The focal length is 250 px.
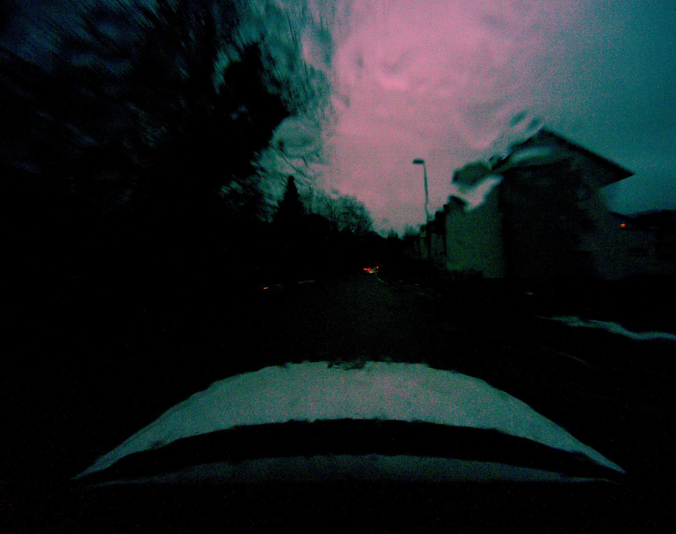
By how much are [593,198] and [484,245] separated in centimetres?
760

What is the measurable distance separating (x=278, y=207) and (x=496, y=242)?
15.1m

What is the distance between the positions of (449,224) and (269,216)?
12610 millimetres

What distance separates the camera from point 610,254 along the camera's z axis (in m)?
16.8

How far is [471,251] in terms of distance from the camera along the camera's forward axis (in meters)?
18.1

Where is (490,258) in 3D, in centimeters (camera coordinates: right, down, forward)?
(1050, -49, 1790)

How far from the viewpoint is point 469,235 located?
18188 millimetres

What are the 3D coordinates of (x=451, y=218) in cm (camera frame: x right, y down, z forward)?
(763, -329, 1783)

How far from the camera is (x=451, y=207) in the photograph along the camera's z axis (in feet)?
60.5

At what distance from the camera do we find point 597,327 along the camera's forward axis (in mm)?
5378

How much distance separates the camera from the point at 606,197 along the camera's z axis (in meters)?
17.0

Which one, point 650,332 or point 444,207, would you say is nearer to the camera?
point 650,332

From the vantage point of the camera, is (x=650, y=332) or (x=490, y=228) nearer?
(x=650, y=332)

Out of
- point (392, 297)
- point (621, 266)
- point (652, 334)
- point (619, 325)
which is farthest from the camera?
point (621, 266)

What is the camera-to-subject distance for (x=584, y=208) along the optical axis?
1715 cm

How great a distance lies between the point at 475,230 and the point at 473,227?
0.29m

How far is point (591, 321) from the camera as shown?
561 centimetres

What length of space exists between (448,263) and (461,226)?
2790 millimetres

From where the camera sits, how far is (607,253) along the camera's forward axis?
55.1ft

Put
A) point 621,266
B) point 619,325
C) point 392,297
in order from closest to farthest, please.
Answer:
point 619,325, point 392,297, point 621,266

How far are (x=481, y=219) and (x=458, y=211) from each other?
5.37 ft

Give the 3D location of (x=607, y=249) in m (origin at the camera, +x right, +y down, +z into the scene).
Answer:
(17.64, -1.03, 16.86)

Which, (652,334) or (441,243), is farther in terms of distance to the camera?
(441,243)
